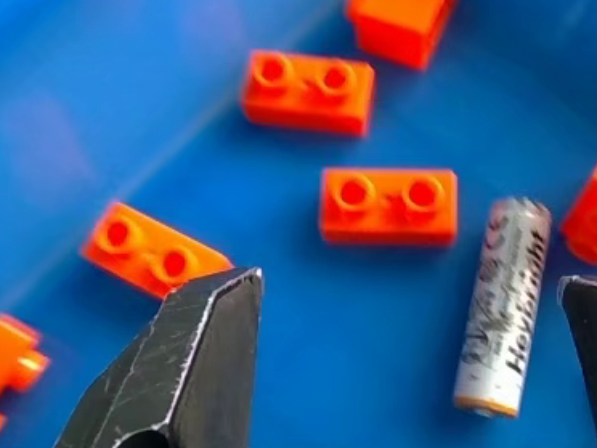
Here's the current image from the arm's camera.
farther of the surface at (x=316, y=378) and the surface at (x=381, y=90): The surface at (x=381, y=90)
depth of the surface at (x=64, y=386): 14.7 centimetres
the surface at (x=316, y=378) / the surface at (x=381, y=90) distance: 7.6 centimetres
